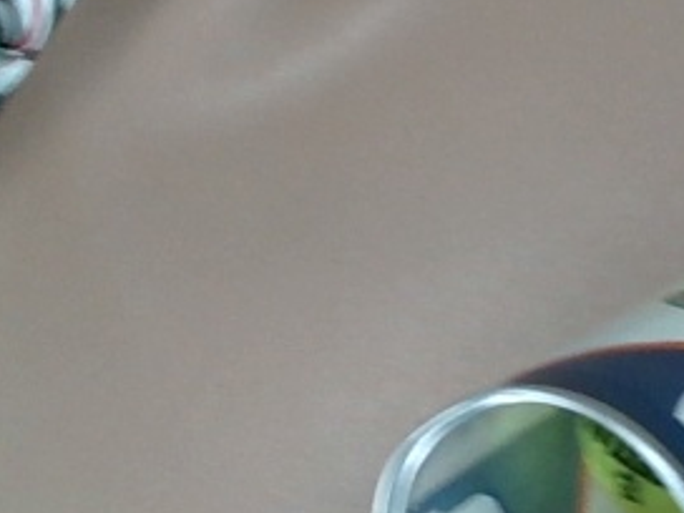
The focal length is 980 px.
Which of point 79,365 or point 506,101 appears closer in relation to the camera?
point 506,101

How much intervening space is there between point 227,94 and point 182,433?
0.183 m

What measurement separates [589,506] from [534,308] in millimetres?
220

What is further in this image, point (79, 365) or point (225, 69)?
point (79, 365)

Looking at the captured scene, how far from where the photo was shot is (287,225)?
18.30 inches

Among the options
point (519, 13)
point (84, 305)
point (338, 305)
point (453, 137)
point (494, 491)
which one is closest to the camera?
point (494, 491)

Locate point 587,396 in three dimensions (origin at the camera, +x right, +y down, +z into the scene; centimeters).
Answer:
(4.3, 2.4, 16.5)

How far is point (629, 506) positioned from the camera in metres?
0.180

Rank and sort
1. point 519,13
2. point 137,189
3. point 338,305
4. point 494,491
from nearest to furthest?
point 494,491, point 519,13, point 338,305, point 137,189

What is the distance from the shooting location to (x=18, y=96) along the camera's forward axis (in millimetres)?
554

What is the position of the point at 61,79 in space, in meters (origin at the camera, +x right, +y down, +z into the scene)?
(-0.145, -0.093, 0.530)

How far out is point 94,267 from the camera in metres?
0.545

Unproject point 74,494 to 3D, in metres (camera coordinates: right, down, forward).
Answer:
(-0.153, 0.138, 0.589)

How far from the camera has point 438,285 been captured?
1.390 feet

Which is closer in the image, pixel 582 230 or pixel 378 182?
pixel 582 230

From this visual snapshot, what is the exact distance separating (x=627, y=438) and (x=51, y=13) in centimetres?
47.2

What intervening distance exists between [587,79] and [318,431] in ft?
0.703

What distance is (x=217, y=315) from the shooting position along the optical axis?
49.9cm

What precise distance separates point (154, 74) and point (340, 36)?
11.0cm

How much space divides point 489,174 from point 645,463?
23.7 cm

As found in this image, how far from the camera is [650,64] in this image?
0.353 metres

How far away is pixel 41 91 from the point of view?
0.542m

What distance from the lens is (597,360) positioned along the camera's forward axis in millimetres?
185
